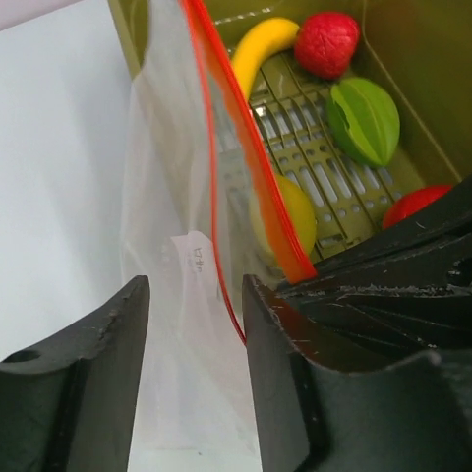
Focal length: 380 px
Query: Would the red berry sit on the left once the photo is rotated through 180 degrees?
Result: yes
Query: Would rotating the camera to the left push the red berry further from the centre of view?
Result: yes
